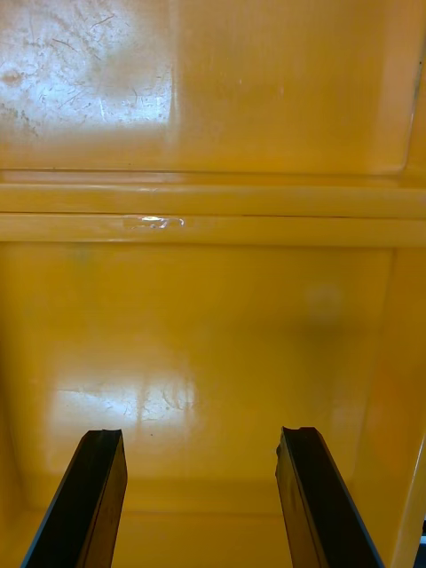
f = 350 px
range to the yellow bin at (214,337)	268 mm
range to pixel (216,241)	182 mm
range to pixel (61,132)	226 mm
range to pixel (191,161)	230 mm
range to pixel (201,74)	215 mm
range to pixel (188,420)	292 mm
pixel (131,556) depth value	301 mm
